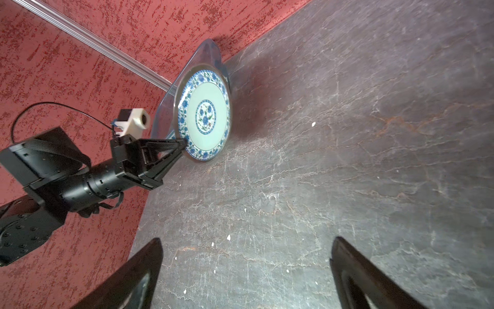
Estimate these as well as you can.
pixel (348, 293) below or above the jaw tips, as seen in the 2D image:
below
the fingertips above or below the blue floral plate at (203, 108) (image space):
below
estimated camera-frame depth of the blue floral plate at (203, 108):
30.0 centimetres
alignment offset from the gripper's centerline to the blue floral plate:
6.7 centimetres left, 1.2 centimetres up
